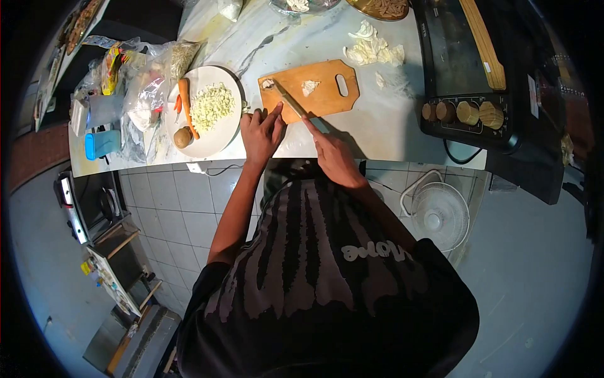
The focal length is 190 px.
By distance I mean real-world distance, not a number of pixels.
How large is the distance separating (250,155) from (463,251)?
2144 millimetres

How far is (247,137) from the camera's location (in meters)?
0.42

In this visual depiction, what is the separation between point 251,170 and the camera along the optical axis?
1.449 feet

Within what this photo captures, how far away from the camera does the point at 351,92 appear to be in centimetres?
40.7

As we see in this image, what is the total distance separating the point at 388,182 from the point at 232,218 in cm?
132.2

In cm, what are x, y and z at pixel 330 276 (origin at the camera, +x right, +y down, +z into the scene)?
(3.0, 9.2, 20.5)

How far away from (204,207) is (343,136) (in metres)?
1.54

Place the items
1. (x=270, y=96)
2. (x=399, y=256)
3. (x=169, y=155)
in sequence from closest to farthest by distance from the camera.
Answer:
(x=399, y=256), (x=270, y=96), (x=169, y=155)

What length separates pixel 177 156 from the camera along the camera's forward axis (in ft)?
1.61

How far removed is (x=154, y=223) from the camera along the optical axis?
68.65 inches

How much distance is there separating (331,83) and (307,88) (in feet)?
0.19

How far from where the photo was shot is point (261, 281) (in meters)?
0.21

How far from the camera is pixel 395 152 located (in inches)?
18.57

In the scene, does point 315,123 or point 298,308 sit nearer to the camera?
point 298,308

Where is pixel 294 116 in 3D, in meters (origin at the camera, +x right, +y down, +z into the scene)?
(-0.025, -0.187, 0.438)

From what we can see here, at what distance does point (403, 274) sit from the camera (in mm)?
198

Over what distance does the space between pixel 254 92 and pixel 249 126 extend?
0.339 feet

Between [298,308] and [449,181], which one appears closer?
[298,308]

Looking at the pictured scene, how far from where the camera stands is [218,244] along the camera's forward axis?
1.294 ft

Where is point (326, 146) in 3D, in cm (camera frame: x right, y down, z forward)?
(4.4, -10.0, 38.8)

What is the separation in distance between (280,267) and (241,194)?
249 mm

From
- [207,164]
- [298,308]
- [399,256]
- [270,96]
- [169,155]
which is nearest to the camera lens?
[298,308]
